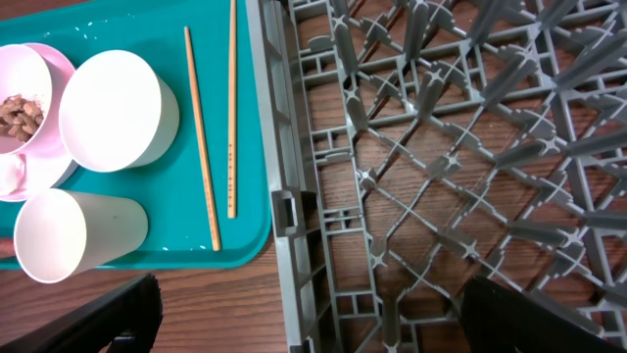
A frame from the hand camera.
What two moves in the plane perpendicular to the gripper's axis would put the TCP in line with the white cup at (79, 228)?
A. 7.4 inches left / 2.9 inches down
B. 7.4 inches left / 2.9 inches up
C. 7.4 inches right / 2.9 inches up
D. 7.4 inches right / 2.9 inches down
A. 7.4 inches left / 2.9 inches down
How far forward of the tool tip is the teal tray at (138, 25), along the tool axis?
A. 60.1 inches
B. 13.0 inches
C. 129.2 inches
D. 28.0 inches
B. 13.0 inches
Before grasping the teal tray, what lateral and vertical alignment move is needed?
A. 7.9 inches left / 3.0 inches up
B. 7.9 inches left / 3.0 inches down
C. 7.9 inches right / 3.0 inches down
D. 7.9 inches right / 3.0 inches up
A. 7.9 inches left / 3.0 inches up
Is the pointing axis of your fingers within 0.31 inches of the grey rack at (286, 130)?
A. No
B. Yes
A. No
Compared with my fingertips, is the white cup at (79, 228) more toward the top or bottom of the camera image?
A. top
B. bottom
A. top
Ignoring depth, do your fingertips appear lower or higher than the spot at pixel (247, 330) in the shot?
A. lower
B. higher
B. higher
